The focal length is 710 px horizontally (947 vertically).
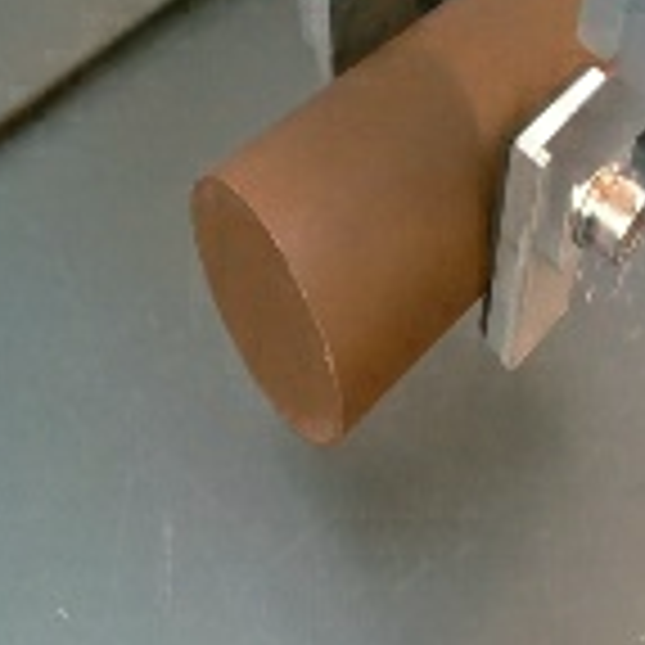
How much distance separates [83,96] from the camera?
0.867 ft

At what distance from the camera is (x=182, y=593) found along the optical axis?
0.163 metres

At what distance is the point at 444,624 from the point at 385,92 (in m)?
0.087

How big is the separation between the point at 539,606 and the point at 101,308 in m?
0.135

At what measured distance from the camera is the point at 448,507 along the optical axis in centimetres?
16.8

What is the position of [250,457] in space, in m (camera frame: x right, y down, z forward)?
(-0.018, 0.026, 0.180)

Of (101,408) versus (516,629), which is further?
(101,408)

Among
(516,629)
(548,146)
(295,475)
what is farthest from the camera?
(295,475)

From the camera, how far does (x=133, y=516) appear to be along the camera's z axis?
0.174m

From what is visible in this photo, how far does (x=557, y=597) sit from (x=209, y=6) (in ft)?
0.716

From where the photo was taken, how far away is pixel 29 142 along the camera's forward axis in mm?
253

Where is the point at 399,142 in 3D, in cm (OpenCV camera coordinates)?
(1.3, -2.3, 12.3)

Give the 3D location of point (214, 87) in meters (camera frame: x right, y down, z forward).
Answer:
(-0.038, -0.063, 0.262)

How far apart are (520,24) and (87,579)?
13.2cm

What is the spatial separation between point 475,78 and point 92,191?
14.7 centimetres

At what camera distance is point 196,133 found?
9.82 inches

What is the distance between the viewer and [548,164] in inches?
4.34

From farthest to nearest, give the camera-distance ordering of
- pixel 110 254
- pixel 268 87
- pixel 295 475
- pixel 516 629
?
pixel 268 87
pixel 110 254
pixel 295 475
pixel 516 629

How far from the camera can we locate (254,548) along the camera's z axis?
0.167 m

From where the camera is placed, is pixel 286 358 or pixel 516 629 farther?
pixel 516 629

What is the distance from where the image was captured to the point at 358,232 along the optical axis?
11.7cm

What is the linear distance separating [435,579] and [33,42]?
0.194m
